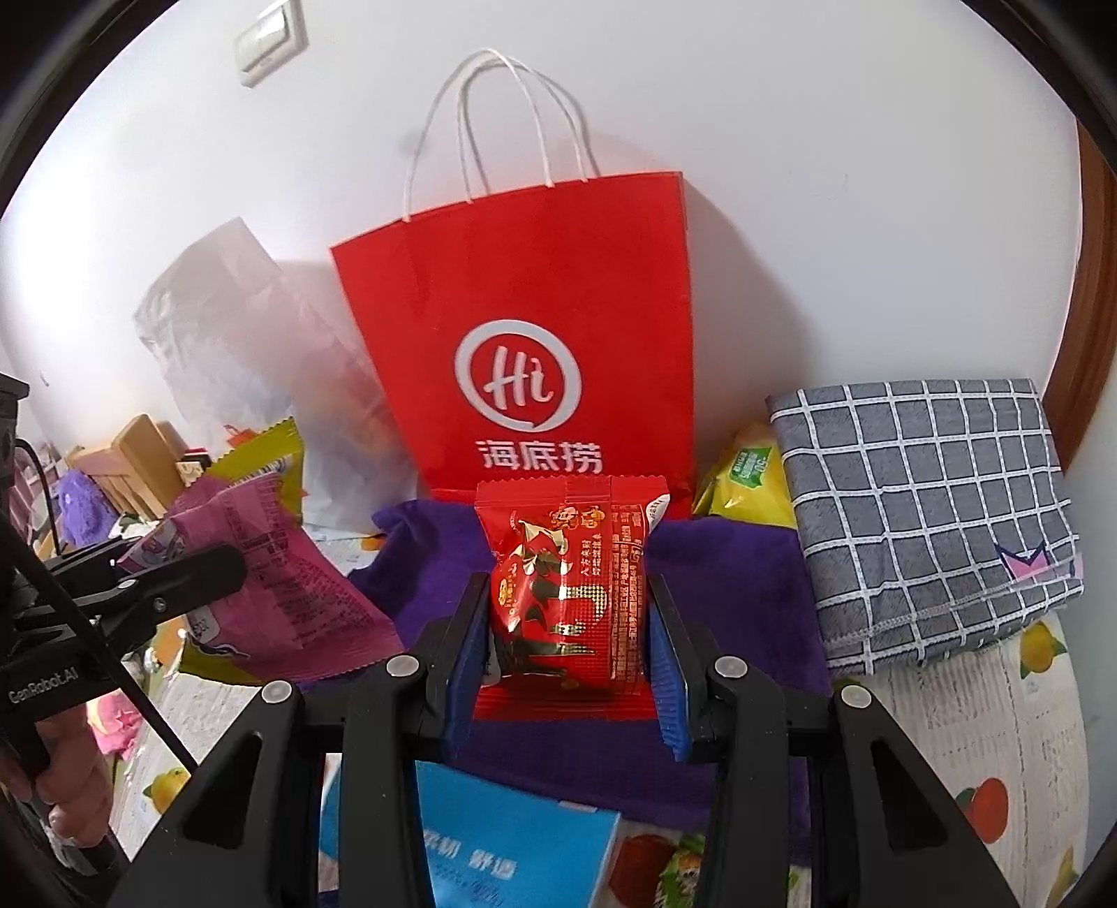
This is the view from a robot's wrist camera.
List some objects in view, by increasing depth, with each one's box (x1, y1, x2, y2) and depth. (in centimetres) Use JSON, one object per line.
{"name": "yellow snack packet", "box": [190, 418, 304, 521], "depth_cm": 15.3}
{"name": "red paper bag", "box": [332, 173, 693, 502], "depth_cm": 24.3}
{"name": "white plastic bag", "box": [134, 219, 416, 532], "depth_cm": 24.6}
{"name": "purple cloth", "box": [349, 500, 829, 856], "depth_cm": 28.0}
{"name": "yellow snack packet", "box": [692, 425, 797, 529], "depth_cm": 31.3}

